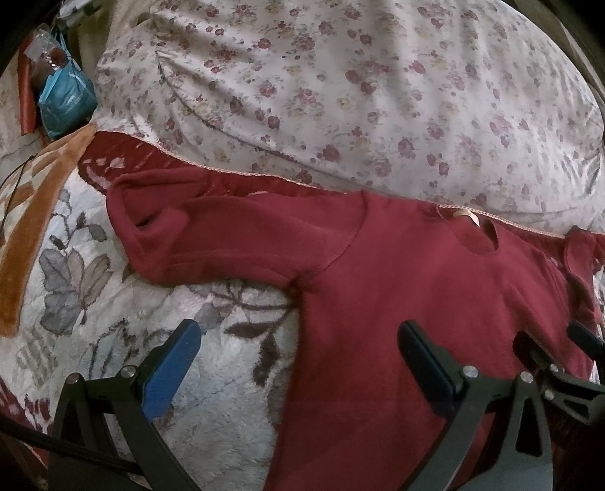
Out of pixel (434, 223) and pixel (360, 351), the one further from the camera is pixel (434, 223).
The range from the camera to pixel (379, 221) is 23 cm.
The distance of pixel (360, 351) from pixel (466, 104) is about 40 cm.
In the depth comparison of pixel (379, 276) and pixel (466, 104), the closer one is pixel (379, 276).
